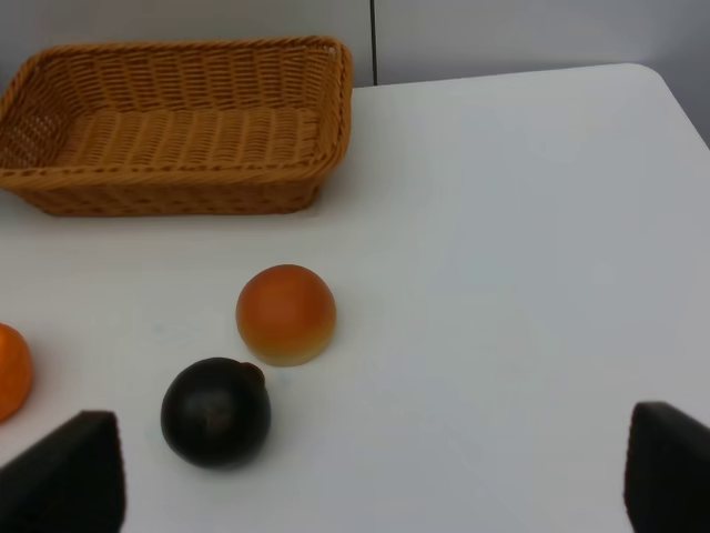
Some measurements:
[request] In order to align with the dark fruit seen at (215, 415), should the arm translate left or right? Reply in plain English.
[reply] From what I can see, left.
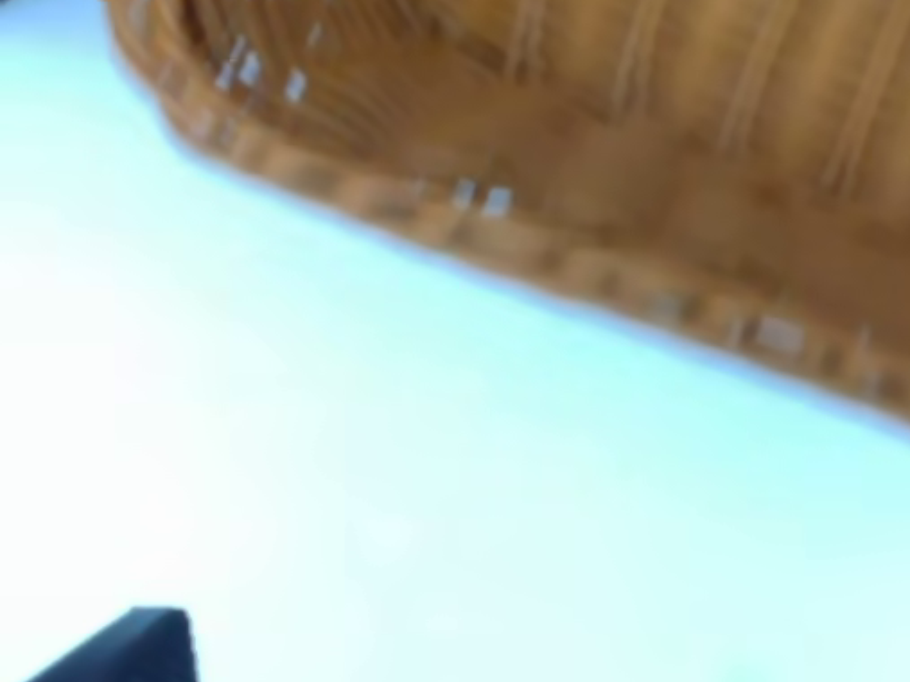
[request] In order to align with the tan basket seen at (831, 160), should the arm translate left or right? Reply in plain English.
[reply] From what I can see, right.
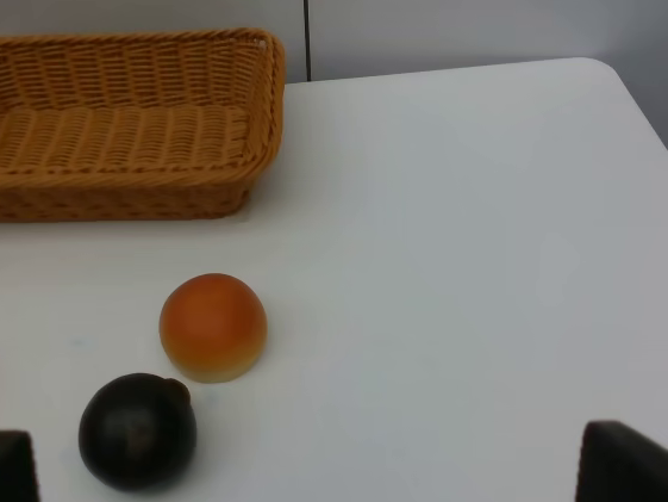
[request] In order to align with the dark fruit seen at (137, 435), should the arm translate left or right? Reply in plain English.
[reply] From what I can see, left.
